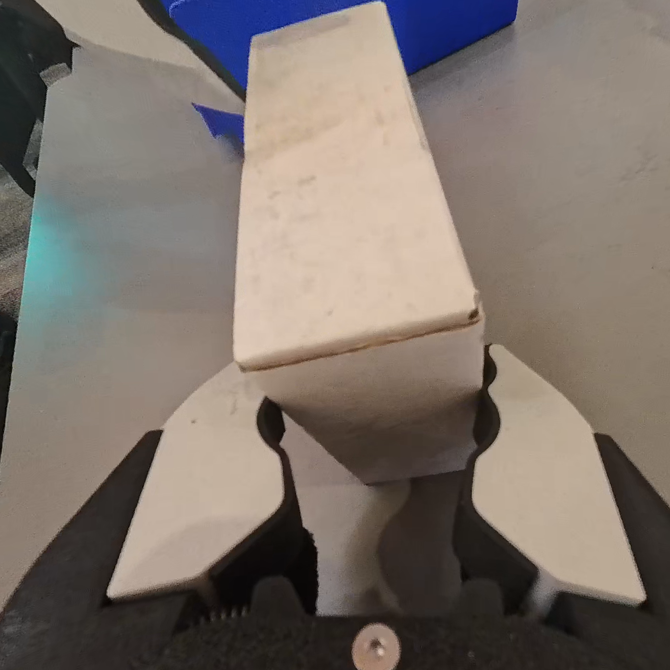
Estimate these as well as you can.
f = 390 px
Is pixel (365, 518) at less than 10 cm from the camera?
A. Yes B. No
B
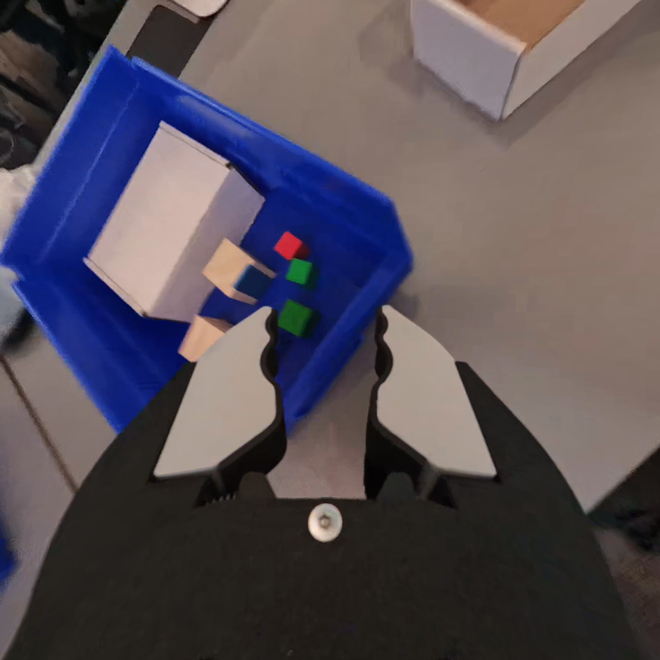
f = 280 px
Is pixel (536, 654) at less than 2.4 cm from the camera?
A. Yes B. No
B
